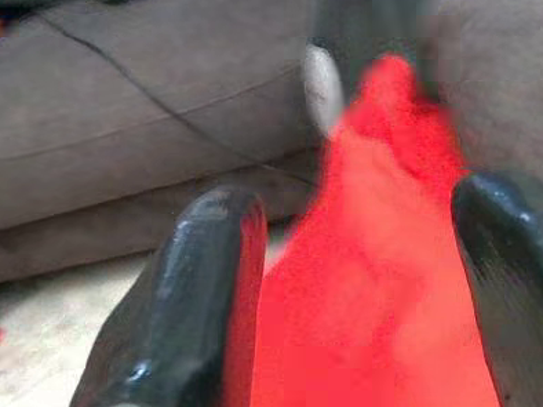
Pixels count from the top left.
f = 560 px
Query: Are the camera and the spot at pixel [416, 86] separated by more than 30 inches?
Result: no
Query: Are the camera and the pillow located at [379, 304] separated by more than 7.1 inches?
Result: yes
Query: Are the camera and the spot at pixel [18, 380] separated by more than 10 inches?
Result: yes
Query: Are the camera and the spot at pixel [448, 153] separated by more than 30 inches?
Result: no
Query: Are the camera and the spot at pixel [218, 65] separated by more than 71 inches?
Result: no
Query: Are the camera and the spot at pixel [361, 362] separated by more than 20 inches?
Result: no
